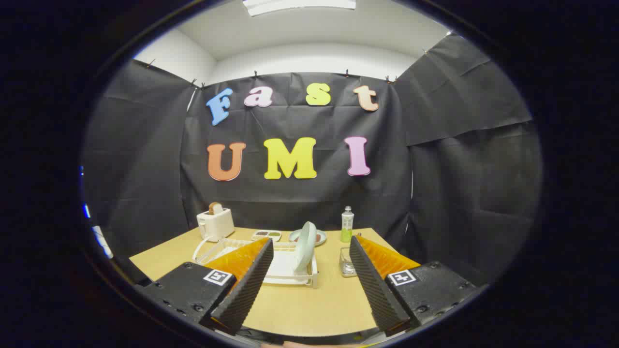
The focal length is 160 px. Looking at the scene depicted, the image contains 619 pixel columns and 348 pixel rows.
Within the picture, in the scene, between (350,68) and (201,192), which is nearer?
(201,192)

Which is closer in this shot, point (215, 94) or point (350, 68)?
point (215, 94)

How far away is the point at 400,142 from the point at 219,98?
1.52m

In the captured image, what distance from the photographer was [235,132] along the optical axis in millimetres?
980

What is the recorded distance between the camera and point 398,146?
1.02 meters

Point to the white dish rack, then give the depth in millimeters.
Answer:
[289, 270], 451 millimeters

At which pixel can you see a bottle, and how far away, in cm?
[346, 224], 72.6 cm

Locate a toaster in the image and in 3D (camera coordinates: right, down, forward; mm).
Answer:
[215,223], at (-490, 258, 630)

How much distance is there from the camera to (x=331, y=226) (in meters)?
1.01

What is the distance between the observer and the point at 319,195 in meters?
1.00

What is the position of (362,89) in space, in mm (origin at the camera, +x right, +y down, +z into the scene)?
(409, -850, 1051)

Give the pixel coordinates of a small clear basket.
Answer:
[346,263]

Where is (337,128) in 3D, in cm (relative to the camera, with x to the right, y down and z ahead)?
(16.6, -40.1, 103.1)

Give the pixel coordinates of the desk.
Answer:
[300, 309]

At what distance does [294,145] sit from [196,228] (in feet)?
3.12

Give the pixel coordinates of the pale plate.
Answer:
(305, 245)

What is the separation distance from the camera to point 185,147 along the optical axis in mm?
910

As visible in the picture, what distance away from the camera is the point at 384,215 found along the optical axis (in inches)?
39.78

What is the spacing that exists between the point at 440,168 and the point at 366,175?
20.31 inches

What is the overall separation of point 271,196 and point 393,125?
3.547 ft

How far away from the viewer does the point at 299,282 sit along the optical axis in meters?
0.37

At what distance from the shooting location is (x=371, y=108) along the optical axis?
104.7cm
